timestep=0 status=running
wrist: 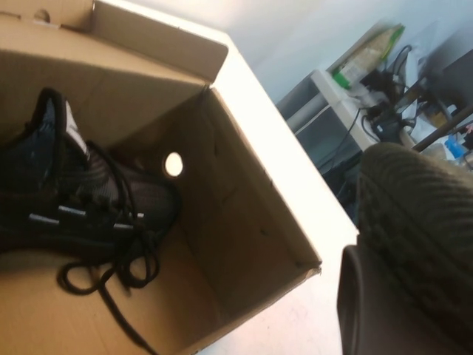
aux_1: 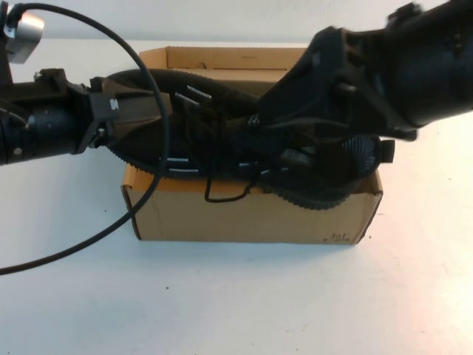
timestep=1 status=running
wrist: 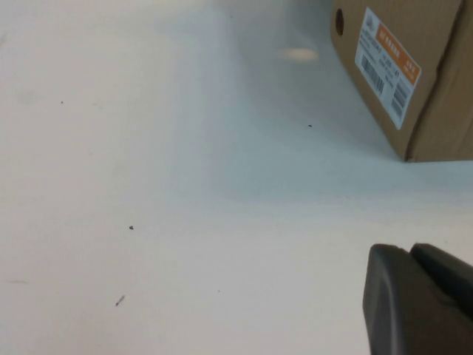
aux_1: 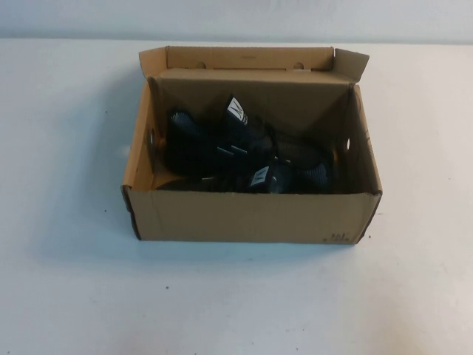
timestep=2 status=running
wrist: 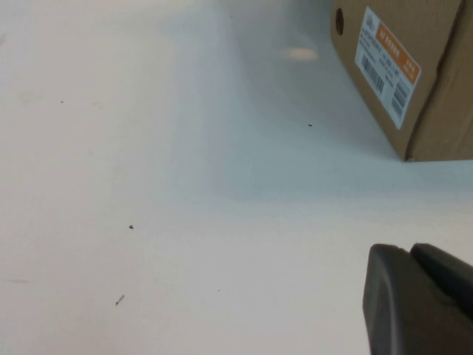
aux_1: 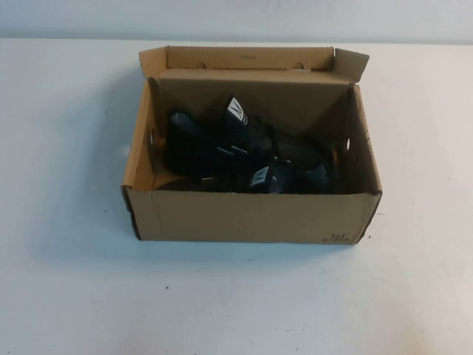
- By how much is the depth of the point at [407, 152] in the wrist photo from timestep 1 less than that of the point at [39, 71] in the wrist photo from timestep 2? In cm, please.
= 7.8
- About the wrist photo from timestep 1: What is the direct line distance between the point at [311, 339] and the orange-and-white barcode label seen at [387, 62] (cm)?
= 22.1
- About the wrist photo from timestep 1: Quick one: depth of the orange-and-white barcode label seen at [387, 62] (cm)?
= 34.3
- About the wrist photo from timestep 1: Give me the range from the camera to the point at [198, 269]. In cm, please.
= 25.6
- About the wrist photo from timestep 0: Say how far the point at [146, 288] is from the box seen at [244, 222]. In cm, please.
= 11.0
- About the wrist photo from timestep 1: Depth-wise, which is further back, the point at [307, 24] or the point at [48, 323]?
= point at [307, 24]
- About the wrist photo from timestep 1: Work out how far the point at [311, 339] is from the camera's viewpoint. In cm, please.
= 22.8
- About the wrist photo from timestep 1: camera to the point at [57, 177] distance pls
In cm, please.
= 30.7
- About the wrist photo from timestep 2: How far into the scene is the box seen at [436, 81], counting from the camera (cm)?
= 28.7
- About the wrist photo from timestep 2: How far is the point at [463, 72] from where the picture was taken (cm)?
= 28.2
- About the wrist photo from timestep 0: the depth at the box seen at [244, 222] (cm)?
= 43.6
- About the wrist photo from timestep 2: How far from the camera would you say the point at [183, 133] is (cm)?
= 35.0
